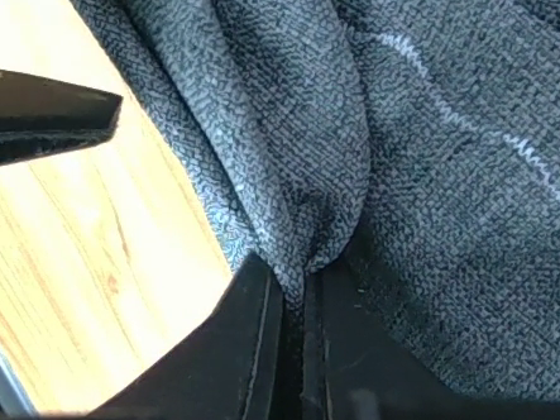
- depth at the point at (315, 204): 129 mm
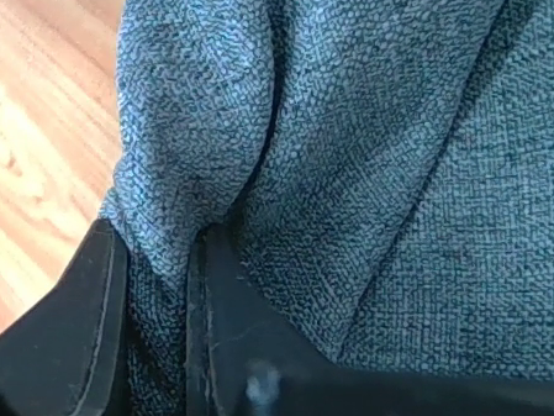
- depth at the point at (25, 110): 205 mm
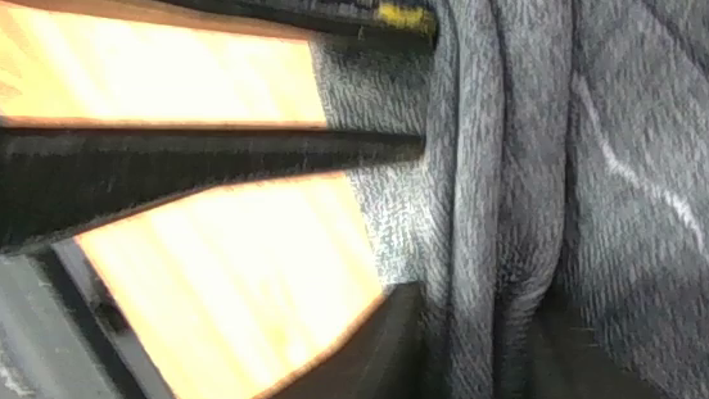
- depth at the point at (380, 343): 113 mm
